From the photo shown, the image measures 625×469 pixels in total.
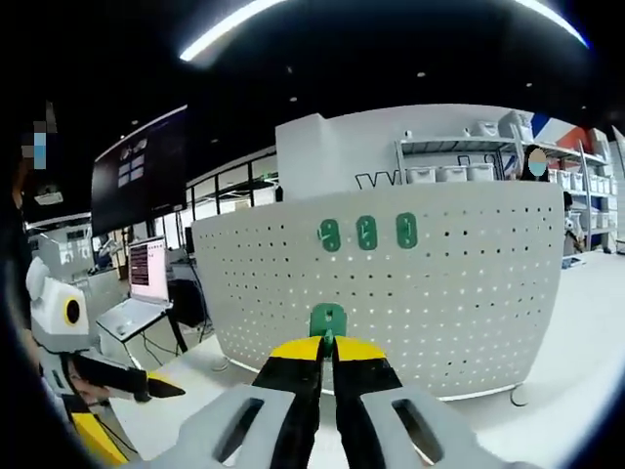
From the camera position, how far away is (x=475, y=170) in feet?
5.49

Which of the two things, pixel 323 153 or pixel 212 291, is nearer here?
pixel 212 291

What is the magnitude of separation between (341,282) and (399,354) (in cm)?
14.9

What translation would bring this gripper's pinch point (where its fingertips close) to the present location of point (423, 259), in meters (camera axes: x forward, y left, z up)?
(0.114, -0.114, 0.031)

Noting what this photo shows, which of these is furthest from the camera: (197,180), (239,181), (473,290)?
(197,180)

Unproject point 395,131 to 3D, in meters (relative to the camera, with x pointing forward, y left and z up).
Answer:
(2.364, -0.931, 1.446)

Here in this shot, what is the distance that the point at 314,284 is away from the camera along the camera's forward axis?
1.002 feet

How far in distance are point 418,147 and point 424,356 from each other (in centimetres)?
232.6

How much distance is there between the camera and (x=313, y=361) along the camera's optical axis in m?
0.08

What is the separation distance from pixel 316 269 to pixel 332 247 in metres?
0.04

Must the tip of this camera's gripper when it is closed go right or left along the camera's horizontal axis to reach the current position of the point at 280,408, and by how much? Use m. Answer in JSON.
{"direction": "left", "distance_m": 0.024}

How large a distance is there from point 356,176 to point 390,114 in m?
1.02

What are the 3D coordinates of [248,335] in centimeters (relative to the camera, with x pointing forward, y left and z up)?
(38.8, 16.3, -20.4)

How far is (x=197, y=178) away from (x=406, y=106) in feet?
16.56

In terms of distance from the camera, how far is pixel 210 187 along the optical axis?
4.52m

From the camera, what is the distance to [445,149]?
2027 mm

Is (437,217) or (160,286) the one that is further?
(160,286)

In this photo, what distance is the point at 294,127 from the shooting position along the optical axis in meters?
2.69

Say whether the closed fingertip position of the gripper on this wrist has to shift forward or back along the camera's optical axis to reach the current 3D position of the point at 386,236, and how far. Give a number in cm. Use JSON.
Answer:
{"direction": "forward", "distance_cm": 12.9}

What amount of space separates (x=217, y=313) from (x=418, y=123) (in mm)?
2913

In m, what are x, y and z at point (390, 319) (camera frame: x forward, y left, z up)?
(0.269, -0.093, -0.113)

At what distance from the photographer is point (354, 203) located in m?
0.27

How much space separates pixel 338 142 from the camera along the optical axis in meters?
2.67

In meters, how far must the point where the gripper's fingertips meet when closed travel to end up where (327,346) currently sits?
0.02

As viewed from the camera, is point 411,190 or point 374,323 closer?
point 411,190

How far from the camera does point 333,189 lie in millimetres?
2729

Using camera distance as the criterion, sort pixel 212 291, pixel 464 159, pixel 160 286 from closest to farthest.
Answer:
pixel 212 291
pixel 160 286
pixel 464 159
